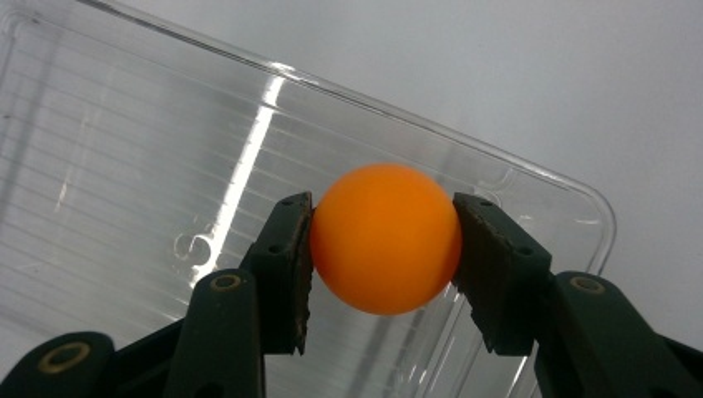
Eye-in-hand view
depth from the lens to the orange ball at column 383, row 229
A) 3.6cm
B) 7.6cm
B) 7.6cm

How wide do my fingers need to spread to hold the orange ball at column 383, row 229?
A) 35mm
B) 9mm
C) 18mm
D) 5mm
A) 35mm

